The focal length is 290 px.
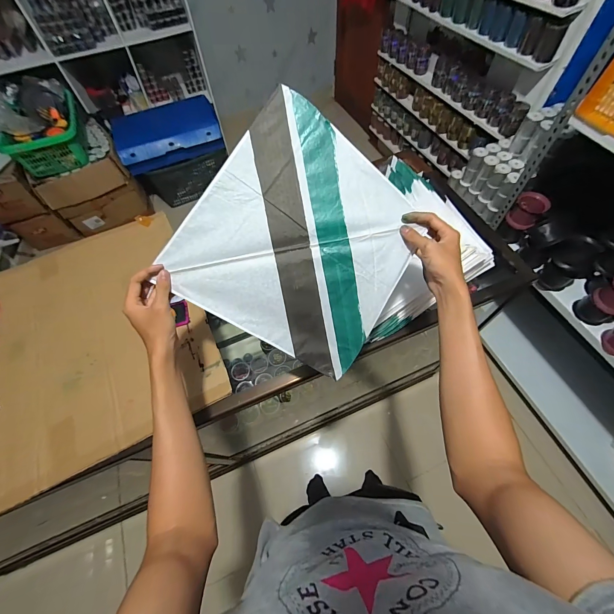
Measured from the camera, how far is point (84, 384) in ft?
2.11

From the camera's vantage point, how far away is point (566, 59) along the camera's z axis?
3.568 ft

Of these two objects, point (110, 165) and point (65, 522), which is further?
point (110, 165)

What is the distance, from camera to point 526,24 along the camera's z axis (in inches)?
42.35

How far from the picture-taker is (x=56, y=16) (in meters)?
1.79

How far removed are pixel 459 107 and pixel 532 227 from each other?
2.757 feet

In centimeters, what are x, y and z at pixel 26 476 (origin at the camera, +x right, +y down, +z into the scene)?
(-54.4, 32.9, 56.7)

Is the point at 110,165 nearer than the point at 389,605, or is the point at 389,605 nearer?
the point at 389,605

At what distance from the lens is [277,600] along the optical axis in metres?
0.24

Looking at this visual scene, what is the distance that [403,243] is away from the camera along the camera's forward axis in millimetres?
487

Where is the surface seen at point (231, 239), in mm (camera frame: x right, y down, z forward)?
(-121, -107, 466)

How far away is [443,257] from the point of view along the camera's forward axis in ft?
1.41

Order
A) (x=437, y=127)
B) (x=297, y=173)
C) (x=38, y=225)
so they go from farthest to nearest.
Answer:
1. (x=38, y=225)
2. (x=437, y=127)
3. (x=297, y=173)

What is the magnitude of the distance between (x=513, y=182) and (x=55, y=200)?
94.39 inches

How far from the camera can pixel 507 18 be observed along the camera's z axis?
3.699 ft

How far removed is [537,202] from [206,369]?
49.66 inches

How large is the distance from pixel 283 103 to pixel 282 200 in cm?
14.0

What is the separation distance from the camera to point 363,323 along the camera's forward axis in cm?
50.7

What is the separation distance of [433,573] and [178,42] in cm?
295.1

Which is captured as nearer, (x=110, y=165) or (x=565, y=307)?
(x=565, y=307)

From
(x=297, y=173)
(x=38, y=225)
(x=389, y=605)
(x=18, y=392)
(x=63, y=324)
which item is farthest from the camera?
(x=38, y=225)

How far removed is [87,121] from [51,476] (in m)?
2.39

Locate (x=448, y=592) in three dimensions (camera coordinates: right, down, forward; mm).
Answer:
(110, 221, 226)
